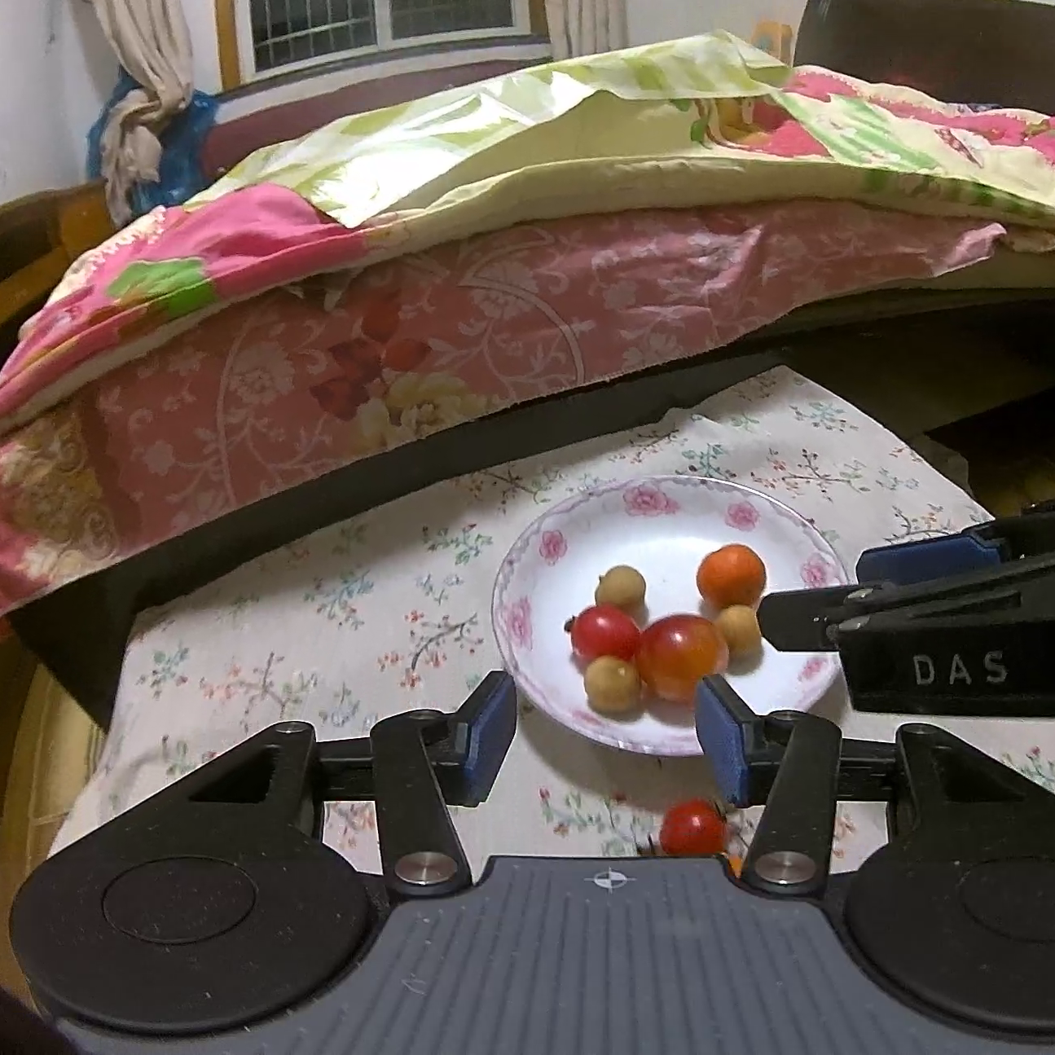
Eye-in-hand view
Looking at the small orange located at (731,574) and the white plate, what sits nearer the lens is the small orange.
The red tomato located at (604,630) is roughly 0.033 meters across.
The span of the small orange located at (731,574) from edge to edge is 0.036 meters.
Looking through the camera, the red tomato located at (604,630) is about 0.287 meters away.
